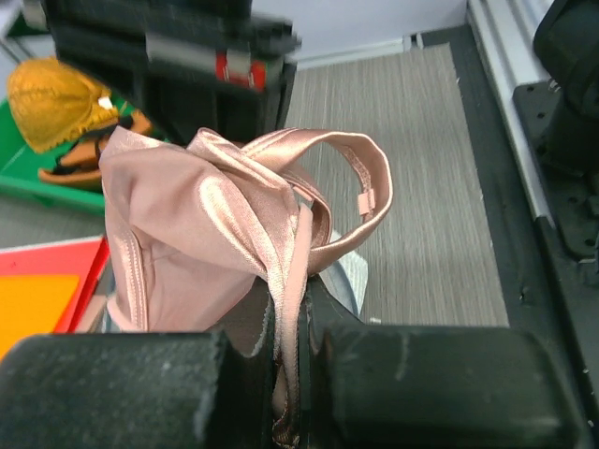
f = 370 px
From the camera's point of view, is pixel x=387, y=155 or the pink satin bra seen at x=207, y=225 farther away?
Pixel x=387, y=155

